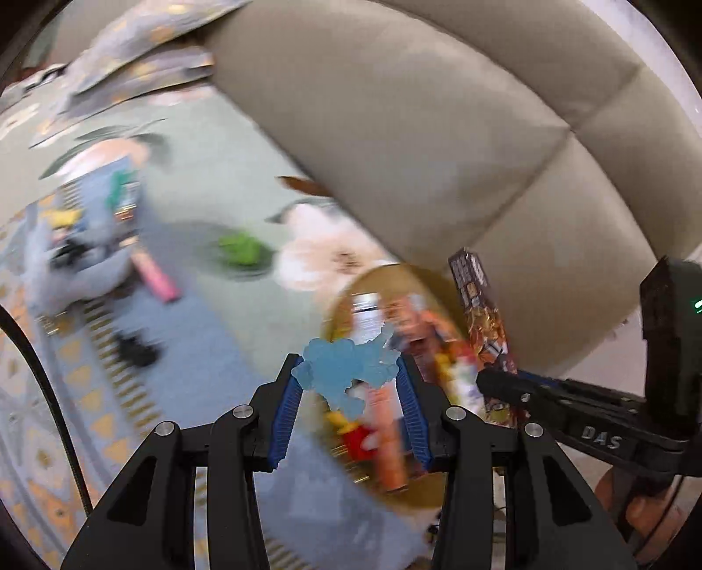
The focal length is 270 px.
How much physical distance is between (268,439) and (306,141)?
1.454ft

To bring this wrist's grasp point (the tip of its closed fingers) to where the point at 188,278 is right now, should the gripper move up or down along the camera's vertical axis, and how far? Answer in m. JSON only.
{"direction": "up", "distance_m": 0.051}

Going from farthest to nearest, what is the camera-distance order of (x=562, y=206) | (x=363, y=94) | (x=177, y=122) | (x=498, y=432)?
1. (x=177, y=122)
2. (x=363, y=94)
3. (x=562, y=206)
4. (x=498, y=432)

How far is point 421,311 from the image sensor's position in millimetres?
295

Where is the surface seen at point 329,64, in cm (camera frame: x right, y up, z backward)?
(-3.0, 35.9, -30.8)

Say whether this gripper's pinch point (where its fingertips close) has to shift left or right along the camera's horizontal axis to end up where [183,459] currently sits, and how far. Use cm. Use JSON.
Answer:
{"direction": "left", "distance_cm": 4.9}

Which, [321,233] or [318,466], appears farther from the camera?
[321,233]

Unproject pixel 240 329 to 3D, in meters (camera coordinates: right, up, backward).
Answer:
(-0.107, -0.035, -0.253)

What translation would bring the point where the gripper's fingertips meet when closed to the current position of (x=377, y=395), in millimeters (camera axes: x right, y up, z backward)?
(23, -45, -71)

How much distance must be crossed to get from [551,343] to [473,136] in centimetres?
31.5

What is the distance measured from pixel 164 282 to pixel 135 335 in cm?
6.2

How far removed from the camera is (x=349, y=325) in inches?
8.71

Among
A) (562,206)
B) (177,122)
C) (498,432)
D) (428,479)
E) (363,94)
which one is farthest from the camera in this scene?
(177,122)

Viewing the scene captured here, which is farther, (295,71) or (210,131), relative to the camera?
(210,131)

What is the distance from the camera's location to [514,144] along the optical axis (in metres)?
0.266

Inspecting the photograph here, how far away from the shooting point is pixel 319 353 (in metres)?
0.115

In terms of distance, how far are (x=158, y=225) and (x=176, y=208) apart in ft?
0.120

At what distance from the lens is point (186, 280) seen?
246mm

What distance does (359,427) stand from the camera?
0.206 meters

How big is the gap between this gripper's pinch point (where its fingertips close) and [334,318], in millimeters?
104

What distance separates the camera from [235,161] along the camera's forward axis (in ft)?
1.193

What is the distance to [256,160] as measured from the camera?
0.383 m

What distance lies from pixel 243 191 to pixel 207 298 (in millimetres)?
175

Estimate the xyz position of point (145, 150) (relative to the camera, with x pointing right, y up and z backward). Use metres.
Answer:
(-0.323, 0.228, -0.293)

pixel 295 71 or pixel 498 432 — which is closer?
pixel 498 432

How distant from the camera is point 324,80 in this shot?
0.327 meters

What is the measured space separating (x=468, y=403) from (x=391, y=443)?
11.9cm
